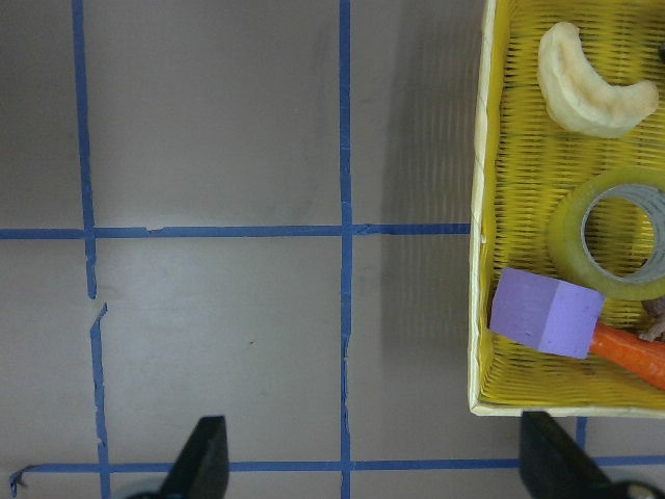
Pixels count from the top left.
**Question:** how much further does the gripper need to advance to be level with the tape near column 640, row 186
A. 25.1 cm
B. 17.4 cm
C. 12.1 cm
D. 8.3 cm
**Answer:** A. 25.1 cm

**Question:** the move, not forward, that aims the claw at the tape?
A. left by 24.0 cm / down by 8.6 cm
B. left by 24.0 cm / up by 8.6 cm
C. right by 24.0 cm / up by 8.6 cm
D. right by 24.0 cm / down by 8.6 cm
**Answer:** C. right by 24.0 cm / up by 8.6 cm

